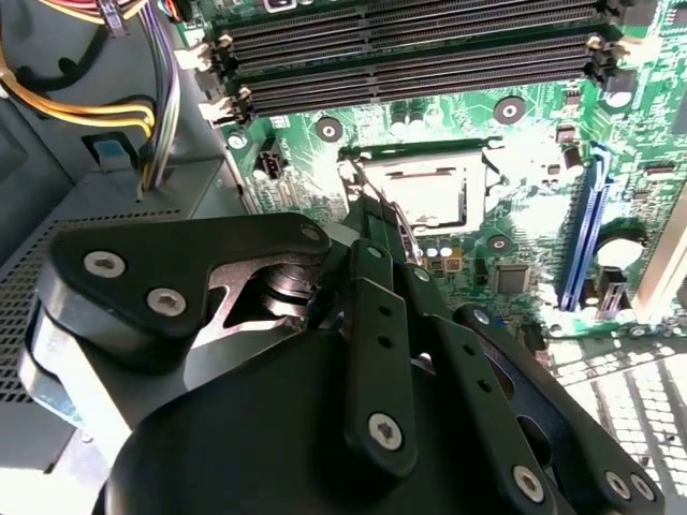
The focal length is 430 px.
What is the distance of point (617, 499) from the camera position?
7.7 cm

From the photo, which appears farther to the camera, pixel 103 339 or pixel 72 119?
pixel 72 119

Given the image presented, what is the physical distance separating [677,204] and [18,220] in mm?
316

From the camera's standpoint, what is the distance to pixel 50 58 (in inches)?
7.44

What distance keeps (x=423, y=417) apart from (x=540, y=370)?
0.045 meters

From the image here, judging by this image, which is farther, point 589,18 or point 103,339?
point 589,18

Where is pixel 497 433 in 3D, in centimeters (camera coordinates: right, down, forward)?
(2.7, 3.1, 7.3)

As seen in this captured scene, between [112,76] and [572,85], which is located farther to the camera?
[112,76]

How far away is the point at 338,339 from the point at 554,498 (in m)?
0.047

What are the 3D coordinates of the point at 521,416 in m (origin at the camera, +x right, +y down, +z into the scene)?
(0.044, 0.039, 0.103)

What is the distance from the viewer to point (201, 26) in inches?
6.34

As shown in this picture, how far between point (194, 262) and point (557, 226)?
0.185m

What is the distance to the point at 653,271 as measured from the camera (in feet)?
0.702

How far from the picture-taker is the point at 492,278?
24.2cm

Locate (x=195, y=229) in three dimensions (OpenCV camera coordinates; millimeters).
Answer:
(-33, -6, 95)

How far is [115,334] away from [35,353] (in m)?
0.023

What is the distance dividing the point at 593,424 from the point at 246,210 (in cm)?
19.1

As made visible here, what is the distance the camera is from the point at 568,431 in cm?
9.1

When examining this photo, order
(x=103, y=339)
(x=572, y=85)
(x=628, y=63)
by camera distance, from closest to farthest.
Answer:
(x=103, y=339), (x=628, y=63), (x=572, y=85)

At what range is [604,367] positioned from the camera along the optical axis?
0.255 m

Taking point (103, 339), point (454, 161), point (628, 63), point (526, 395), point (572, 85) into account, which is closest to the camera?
point (103, 339)

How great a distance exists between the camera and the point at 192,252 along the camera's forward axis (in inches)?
3.49

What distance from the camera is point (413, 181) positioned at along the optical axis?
0.193 m
